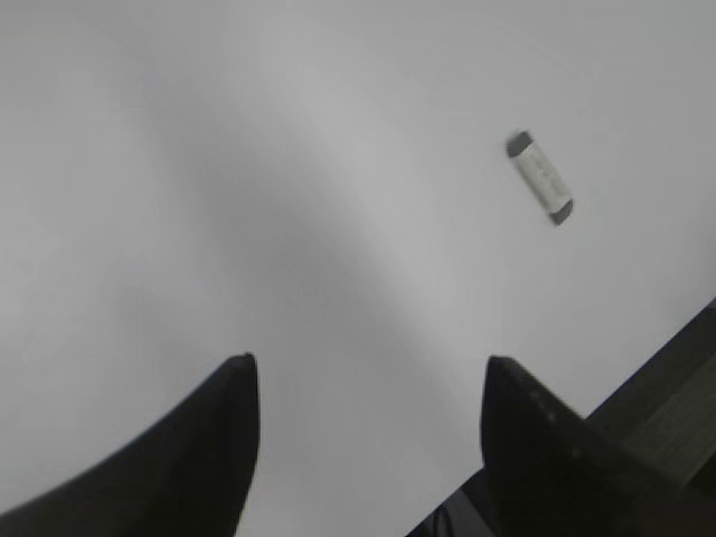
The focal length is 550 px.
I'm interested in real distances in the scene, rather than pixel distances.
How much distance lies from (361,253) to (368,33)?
0.12 metres

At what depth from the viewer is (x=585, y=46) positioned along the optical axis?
36.7cm

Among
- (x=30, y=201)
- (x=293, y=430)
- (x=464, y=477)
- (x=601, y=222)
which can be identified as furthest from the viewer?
(x=601, y=222)

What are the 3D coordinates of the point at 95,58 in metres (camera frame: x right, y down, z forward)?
(-0.124, -0.090, 0.263)

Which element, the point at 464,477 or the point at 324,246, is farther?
the point at 464,477

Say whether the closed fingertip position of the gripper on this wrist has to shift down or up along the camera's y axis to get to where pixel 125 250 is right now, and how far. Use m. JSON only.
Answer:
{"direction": "up", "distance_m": 0.031}

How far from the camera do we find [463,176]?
0.33 metres

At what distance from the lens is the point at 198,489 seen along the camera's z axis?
8.3 cm

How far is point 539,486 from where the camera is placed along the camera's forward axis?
0.283 ft

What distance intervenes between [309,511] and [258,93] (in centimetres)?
22.5

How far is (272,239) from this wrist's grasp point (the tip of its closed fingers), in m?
0.18

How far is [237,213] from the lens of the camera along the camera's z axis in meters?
0.29

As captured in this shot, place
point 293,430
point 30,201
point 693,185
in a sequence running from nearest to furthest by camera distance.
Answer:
point 30,201
point 293,430
point 693,185

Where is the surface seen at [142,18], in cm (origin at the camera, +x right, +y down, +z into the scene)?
(-10.5, -11.2, 27.1)

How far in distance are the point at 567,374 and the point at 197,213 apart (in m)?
0.25

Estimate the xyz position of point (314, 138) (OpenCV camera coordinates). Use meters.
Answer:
(-0.024, -0.060, 0.301)

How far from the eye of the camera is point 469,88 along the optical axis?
33.5cm

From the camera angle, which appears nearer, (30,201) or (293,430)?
(30,201)

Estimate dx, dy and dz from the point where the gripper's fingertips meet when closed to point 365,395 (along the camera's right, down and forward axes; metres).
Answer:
(0.002, 0.051, 0.190)

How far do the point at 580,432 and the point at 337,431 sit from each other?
235 millimetres

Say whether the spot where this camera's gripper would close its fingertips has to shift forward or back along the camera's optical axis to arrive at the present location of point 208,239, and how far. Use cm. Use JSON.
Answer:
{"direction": "forward", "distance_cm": 16.1}

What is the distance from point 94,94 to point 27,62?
30mm

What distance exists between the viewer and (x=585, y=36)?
0.37m

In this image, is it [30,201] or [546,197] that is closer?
[30,201]

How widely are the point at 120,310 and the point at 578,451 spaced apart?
236 millimetres

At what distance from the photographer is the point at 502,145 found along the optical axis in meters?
0.34

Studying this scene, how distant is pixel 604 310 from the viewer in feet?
1.22
